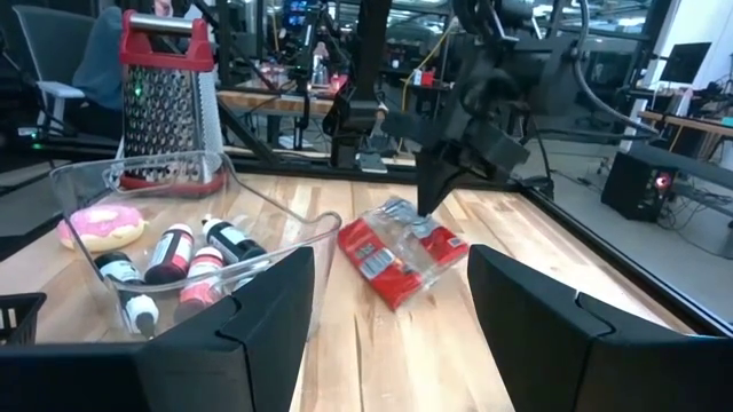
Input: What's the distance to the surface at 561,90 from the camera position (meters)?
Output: 0.360 m
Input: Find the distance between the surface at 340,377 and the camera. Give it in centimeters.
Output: 29.5 cm
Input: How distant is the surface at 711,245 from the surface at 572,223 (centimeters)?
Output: 295.0 cm
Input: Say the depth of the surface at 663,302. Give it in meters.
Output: 0.430 m
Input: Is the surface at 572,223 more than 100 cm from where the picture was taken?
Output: No
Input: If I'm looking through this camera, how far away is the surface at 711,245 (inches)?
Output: 103.3 in
